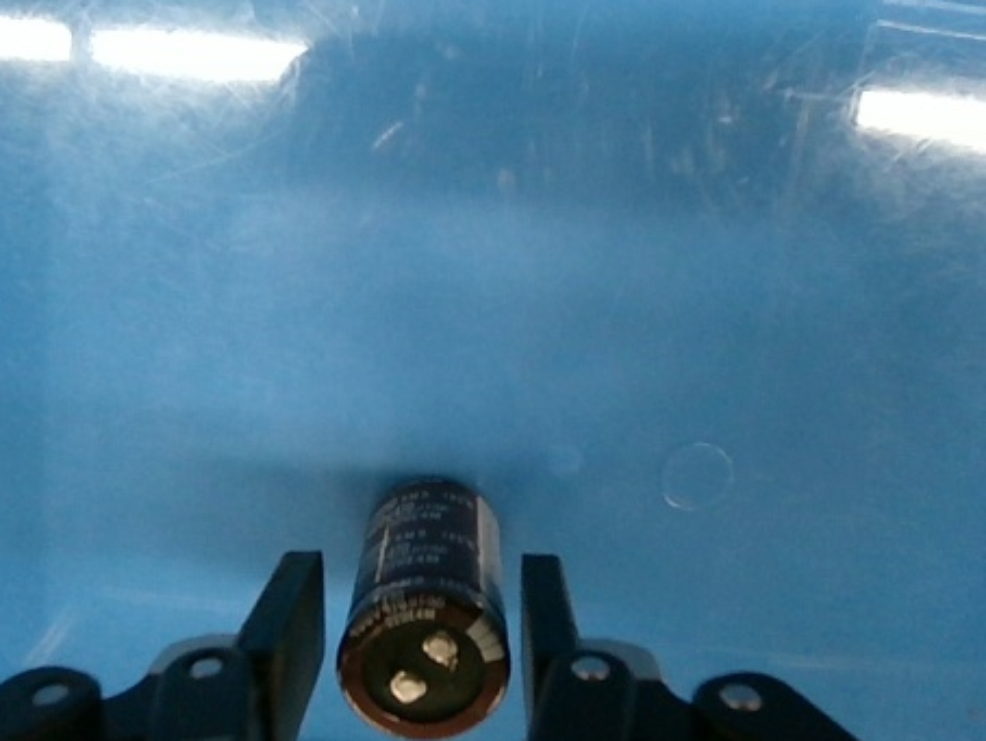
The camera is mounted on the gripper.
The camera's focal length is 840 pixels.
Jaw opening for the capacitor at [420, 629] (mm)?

About 27 mm.

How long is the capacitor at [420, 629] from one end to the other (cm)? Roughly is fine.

Around 5 cm, longest side.

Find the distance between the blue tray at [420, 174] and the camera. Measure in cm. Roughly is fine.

Roughly 17 cm from the viewpoint.

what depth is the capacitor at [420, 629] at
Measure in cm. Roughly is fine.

I'd say 14 cm.

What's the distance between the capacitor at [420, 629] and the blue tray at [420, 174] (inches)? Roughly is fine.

Around 3 in.

